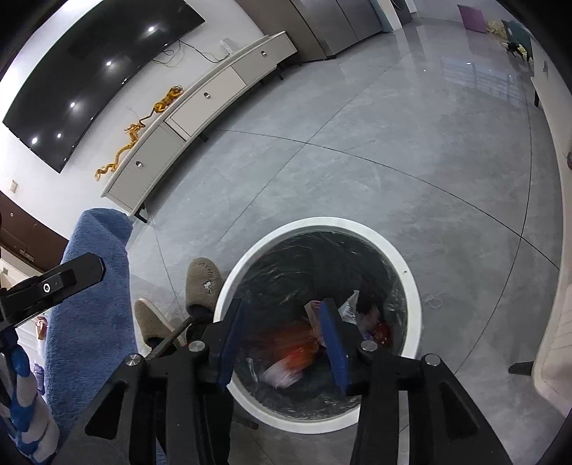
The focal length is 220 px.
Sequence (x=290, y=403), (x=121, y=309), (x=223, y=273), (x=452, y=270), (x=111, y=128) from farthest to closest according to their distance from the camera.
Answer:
(x=111, y=128), (x=223, y=273), (x=452, y=270), (x=121, y=309), (x=290, y=403)

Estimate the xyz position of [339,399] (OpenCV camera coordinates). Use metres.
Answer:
(0.062, 0.164, 0.192)

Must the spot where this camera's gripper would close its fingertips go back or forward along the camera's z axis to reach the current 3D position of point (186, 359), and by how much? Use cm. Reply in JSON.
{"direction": "back", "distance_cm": 5.7}

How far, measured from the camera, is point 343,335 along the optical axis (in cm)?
9.1

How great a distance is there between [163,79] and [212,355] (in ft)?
6.122

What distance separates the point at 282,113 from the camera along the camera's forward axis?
3.450 feet

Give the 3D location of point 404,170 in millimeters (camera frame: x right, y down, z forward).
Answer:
(353, -227, 537)

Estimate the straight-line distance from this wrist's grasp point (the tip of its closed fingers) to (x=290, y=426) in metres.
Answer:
0.149

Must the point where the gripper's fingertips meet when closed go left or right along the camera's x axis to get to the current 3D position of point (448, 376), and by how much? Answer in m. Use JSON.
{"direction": "right", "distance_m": 0.063}

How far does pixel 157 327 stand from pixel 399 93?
4.551 feet

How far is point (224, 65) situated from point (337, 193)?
4.384ft

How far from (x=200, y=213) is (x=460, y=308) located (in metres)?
1.029

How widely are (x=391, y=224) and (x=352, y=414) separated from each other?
1.496ft

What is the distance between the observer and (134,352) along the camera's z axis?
0.796 ft

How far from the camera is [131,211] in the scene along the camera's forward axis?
1.254 meters

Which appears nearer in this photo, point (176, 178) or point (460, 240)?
point (460, 240)

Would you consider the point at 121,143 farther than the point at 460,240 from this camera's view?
Yes

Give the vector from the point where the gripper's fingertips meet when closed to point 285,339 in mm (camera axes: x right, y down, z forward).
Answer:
(4, 117, 222)

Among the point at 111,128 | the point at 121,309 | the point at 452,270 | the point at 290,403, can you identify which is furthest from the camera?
the point at 111,128

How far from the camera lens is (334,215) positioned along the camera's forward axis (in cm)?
59.5

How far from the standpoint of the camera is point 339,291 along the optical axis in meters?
0.372

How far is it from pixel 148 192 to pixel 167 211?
0.893 feet

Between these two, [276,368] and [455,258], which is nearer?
[276,368]

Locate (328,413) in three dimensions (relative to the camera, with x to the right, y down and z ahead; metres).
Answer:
(0.046, 0.167, 0.174)

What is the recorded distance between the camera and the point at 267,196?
2.523 feet

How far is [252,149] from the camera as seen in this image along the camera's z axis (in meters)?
1.005

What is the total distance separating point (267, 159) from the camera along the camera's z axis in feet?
2.908
